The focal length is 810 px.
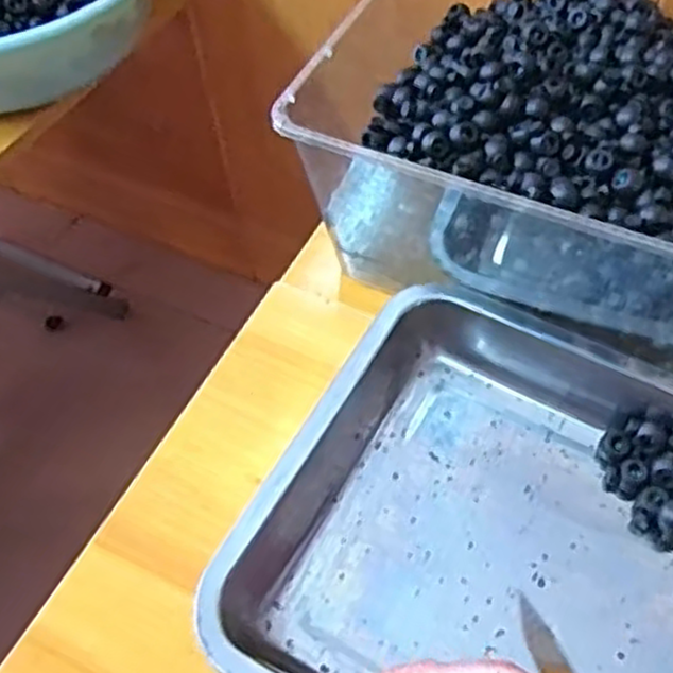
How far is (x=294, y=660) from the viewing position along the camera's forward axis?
0.41m

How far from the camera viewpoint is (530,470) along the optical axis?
460mm

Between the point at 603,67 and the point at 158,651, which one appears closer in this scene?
the point at 158,651

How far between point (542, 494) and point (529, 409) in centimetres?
5.3

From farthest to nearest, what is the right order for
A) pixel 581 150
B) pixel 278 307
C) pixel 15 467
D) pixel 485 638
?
pixel 15 467 → pixel 278 307 → pixel 581 150 → pixel 485 638

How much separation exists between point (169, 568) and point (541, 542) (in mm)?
199

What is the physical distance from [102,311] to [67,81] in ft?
1.70

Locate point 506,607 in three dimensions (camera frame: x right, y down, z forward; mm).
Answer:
(88, 138, 421)

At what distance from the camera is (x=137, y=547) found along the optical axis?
17.75 inches

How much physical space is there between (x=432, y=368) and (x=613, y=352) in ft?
0.35

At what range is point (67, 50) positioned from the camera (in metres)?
0.63

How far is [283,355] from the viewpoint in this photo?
1.685ft

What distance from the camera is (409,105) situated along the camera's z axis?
0.52 metres

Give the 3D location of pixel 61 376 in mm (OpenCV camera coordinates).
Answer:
(-384, 53, 1183)

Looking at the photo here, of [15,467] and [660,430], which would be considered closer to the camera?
[660,430]

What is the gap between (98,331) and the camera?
115.6 centimetres

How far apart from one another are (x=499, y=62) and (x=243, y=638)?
37.4cm

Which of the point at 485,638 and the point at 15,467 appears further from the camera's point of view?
the point at 15,467

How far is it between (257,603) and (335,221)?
0.23m

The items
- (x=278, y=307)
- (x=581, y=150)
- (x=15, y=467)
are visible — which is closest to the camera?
(x=581, y=150)

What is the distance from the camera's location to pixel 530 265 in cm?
45.4

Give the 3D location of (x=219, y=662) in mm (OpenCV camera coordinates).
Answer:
(-50, 143, 375)

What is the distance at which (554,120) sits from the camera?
483mm
